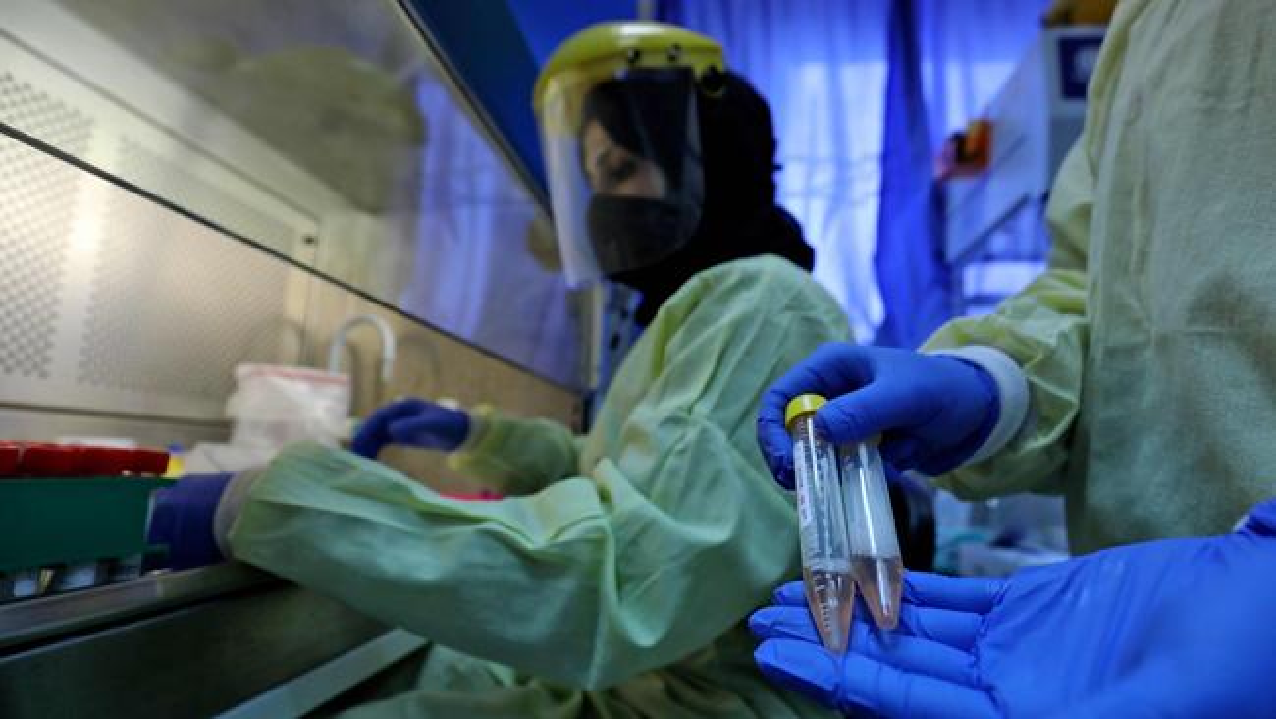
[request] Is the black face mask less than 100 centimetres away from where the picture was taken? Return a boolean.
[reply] true
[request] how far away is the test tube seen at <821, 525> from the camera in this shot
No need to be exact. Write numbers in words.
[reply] thirty-eight centimetres
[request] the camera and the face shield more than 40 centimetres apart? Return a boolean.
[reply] true
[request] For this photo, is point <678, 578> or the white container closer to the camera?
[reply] point <678, 578>
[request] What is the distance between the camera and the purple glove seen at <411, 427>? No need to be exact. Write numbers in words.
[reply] eighty-three centimetres
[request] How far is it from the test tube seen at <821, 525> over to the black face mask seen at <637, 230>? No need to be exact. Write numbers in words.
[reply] forty-three centimetres
